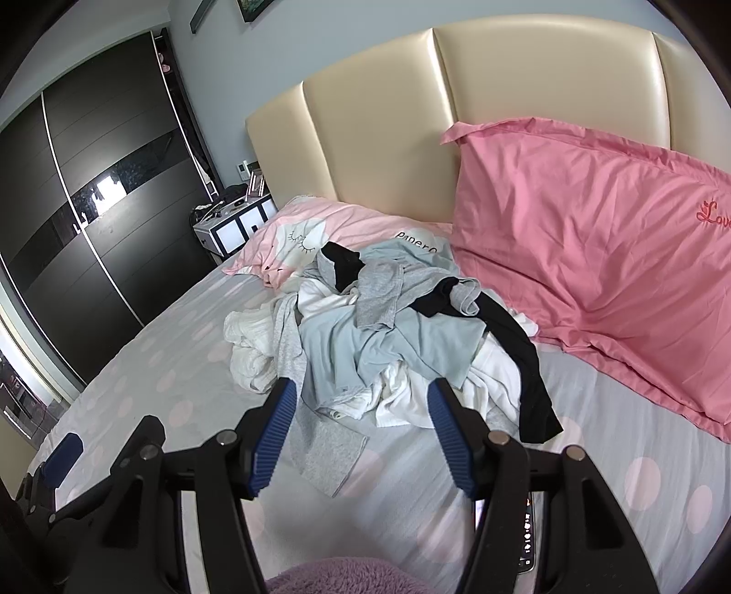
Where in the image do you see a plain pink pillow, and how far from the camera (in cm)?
(594, 251), 30.2 cm

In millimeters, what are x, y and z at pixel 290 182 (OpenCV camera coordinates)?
(-263, -475, 929)

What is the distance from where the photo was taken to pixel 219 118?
1093 mm

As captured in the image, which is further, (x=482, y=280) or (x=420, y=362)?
(x=482, y=280)

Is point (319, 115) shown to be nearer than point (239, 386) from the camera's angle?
No

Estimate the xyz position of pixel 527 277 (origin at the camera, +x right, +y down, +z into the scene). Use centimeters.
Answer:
(25.5, -5.7, 38.5)

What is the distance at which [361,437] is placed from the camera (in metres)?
0.351

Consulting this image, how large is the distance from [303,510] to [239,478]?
1.015 ft

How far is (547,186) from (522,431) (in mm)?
344

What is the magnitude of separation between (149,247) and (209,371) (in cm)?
130.5

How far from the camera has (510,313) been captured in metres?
0.387

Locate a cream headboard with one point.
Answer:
(389, 114)

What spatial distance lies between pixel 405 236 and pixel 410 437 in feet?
1.398

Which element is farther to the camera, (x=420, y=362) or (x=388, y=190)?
(x=388, y=190)

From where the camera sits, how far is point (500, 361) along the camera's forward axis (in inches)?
11.99

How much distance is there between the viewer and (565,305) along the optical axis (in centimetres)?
35.8

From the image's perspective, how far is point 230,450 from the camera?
72 mm

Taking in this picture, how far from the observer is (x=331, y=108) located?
1.999 feet

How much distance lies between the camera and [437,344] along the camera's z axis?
335 mm
